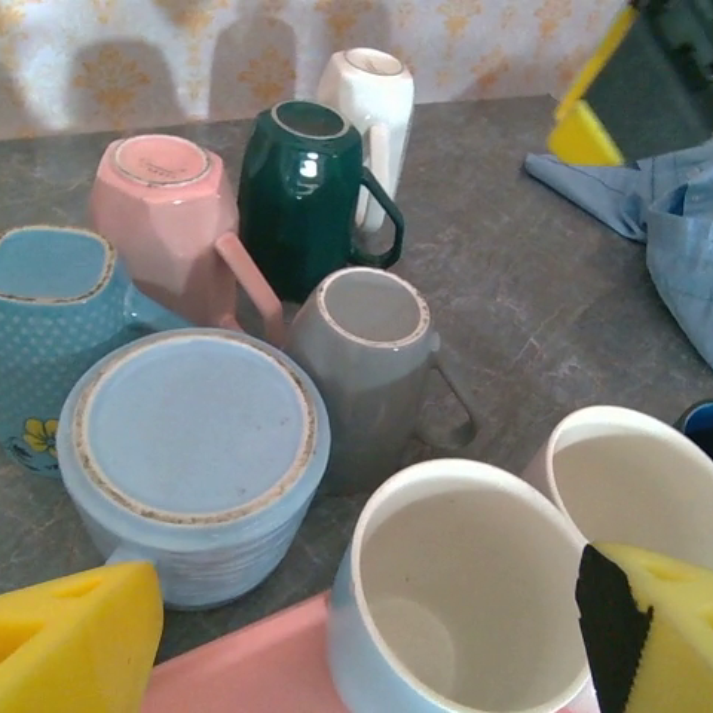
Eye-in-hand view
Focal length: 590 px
### Which way, left or right in the image, would the dark green mug @ x=308, y=193 be shoved if the teal dotted mug @ x=40, y=312 were pushed straight into it?
right

### If a robot cleared objects in order of distance from the camera, farthest first, would the white mug @ x=369, y=95 be cleared before the teal dotted mug @ x=40, y=312?
yes

### Would shifting the gripper slightly rightward, as seen by the camera, bring it nearer to the large pale blue mug @ x=187, y=446?
no

### If this scene were split into depth-ordered layers for compositing, would the layer for the pink mug @ x=165, y=207 sit above the layer for the white mug @ x=369, y=95?
yes

### If the pink mug @ x=165, y=207 is the target, is a rightward correction in the camera view the wrong move?
yes

